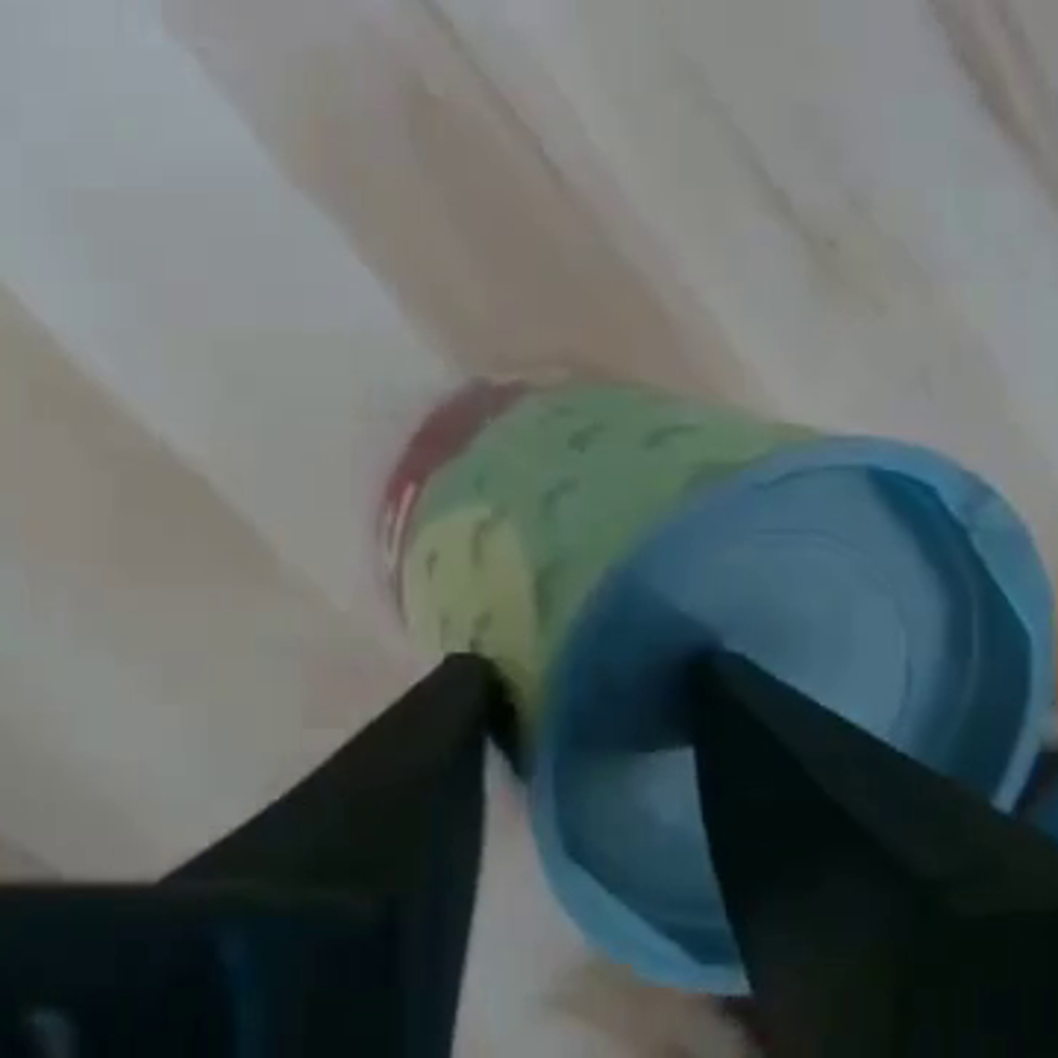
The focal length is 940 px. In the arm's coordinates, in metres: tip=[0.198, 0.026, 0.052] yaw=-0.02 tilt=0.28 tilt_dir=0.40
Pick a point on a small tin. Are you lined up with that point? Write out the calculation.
Small tin: at (727, 633)
Where the gripper would land: (593, 693)
Gap right in the image ≈ 0.012 m
Gap up in the image ≈ 0.009 m
Image right, in the arm's axes = (cos(yaw), sin(yaw)) = (cos(-0.02), sin(-0.02)) = (1.000, -0.020)
Image up, in the arm's axes = (-sin(yaw), cos(yaw)) = (0.020, 1.000)
Move = gap right × image right + gap up × image up = 0.012 × (1.000, -0.020) + 0.009 × (0.020, 1.000) = (0.012, 0.009) m
Target = tip + move = (0.198, 0.026) + (0.012, 0.009) = (0.210, 0.035) m
Length of the move = √(0.012² + 0.009²) = 0.015 m
Lined up (within 0.02 m)? 0.015 < 0.02, so yes
